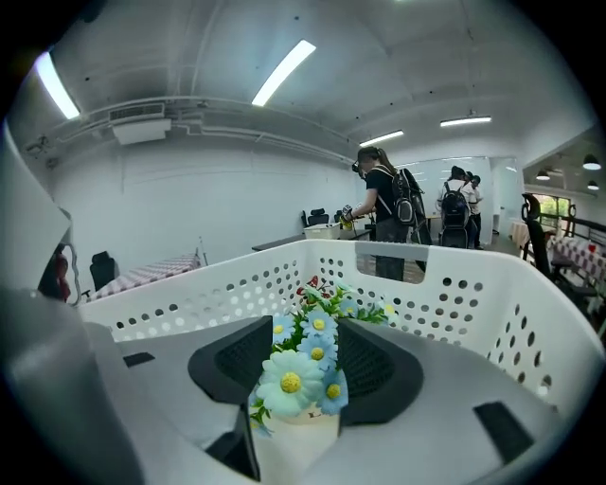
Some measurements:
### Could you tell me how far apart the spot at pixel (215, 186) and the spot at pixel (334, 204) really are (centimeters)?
approximately 351.4 cm

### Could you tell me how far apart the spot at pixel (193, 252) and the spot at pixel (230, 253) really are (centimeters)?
approximately 72.2 cm

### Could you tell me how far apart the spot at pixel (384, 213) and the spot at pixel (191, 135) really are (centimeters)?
approximately 348.6 cm

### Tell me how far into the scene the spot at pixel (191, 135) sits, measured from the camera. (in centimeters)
approximately 191.9 cm

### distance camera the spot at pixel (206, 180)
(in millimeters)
approximately 2285 mm

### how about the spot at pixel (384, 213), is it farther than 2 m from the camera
nope

